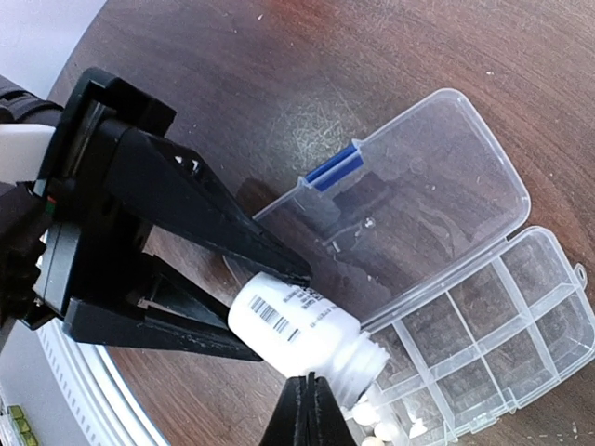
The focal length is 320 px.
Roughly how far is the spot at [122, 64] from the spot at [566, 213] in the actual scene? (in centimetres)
38.5 cm

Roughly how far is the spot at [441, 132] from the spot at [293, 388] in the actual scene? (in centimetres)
12.8 cm

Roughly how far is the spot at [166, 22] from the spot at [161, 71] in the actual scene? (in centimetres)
6.7 cm

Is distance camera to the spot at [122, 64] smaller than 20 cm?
no

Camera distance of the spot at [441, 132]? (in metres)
0.139 m

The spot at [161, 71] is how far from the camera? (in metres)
0.234 m

